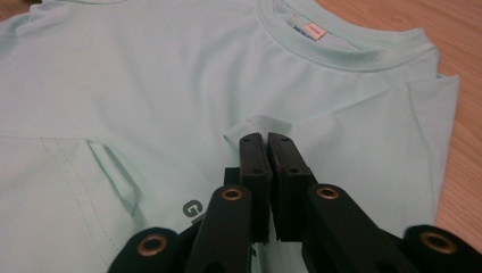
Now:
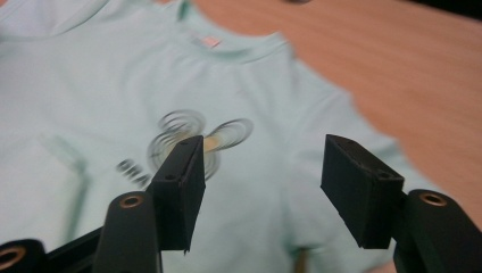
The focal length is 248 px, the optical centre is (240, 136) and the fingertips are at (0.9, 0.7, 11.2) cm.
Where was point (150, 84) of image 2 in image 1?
[232, 85]
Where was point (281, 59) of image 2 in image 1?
[419, 73]
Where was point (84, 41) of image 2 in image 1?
[153, 12]
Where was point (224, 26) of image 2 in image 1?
[333, 12]
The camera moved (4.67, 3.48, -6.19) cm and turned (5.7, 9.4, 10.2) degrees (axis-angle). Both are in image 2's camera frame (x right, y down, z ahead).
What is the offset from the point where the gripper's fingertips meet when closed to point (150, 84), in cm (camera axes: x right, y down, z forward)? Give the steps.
Same point in image 1: (232, 85)
Lens distortion: small
Without the rotation = (232, 85) rotated by (-5.7, -9.4, -10.2) degrees = (184, 115)
Shift in x = 184 − 150 = 34 px
Pixels from centre = 184 − 240 = -56 px
Depth = (focal length × move right − pixels from centre × move ahead) / shift = (248 × 4.67 − (-56) × (-6.19)) / 34 = (1158.16 − 346.64) / 34 = 811.52 / 34 = 23.9 cm
Right of the camera = (x − centre x) × depth / focal length = (150 − 240) × 23.9 / 248 = -8.7 cm
Down from the camera = (y − centre y) × depth / focal length = (84 − 136) × 23.9 / 248 = -5.0 cm
Offset = (right, down, depth) − fingertips = (-8.7, -5.0, 23.9) − (0.9, 0.7, 11.2) = (-9.6, -5.7, 12.7) cm
Between the fingers? no
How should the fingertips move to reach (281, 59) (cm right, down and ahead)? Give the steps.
Same point in image 1: (419, 73)
Lens distortion: small
Without the rotation = (419, 73) rotated by (-5.7, -9.4, -10.2) degrees = (350, 79)
Shift in x = 350 − 281 = 69 px
Pixels from centre = 350 − 240 = 110 px
Depth = (focal length × move right − pixels from centre × move ahead) / shift = (248 × 4.67 − 110 × (-6.19)) / 69 = (1158.16 − (-680.9)) / 69 = 1839.06 / 69 = 26.7 cm
Right of the camera = (x − centre x) × depth / focal length = (281 − 240) × 26.7 / 248 = 4.4 cm
Down from the camera = (y − centre y) × depth / focal length = (59 − 136) × 26.7 / 248 = -8.3 cm
Offset = (right, down, depth) − fingertips = (4.4, -8.3, 26.7) − (0.9, 0.7, 11.2) = (3.5, -9.0, 15.5) cm
Between the fingers? no
